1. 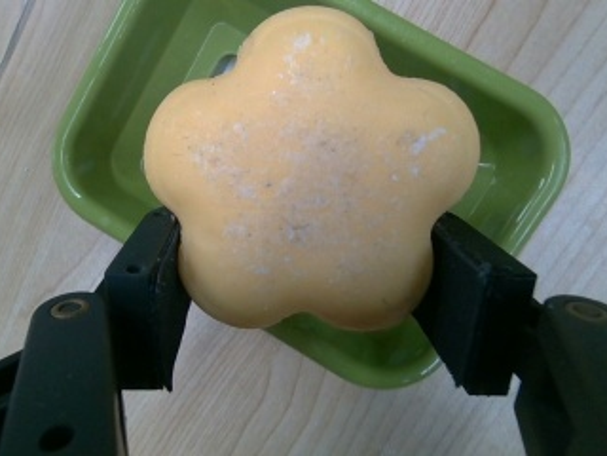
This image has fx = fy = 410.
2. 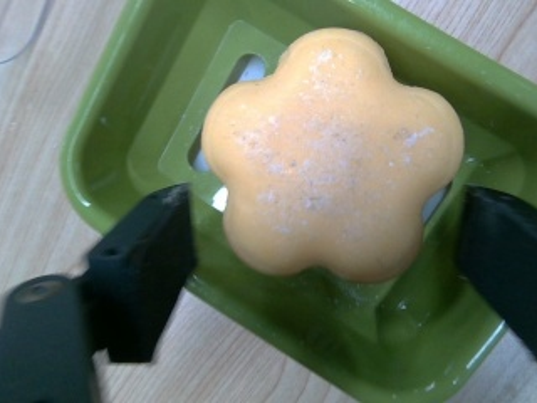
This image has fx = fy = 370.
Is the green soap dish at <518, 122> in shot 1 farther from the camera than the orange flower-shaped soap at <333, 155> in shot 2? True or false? True.
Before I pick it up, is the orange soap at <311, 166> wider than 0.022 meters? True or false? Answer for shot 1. True.
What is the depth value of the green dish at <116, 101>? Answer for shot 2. Roughly 0.103 meters.
